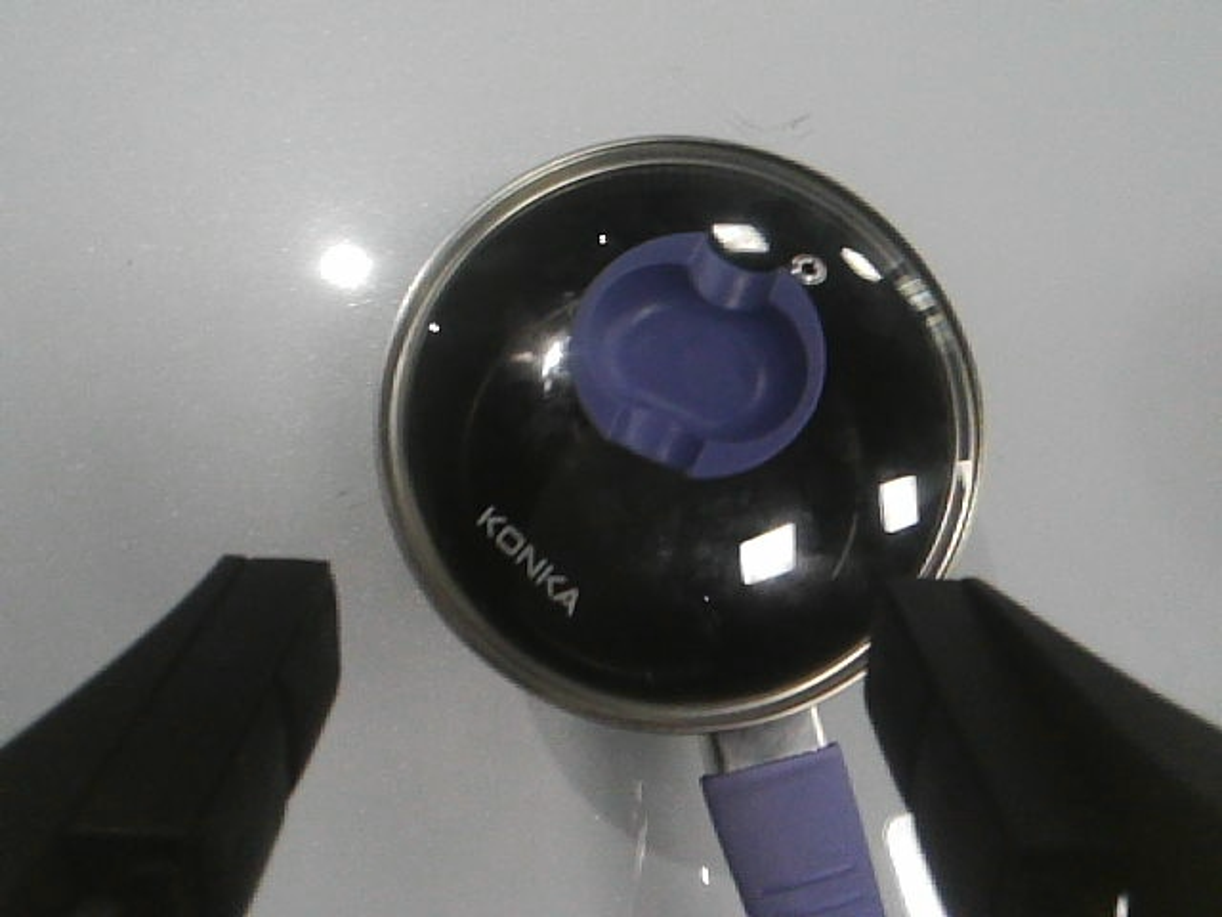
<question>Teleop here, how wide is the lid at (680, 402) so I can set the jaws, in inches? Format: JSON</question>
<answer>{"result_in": 6.1}</answer>
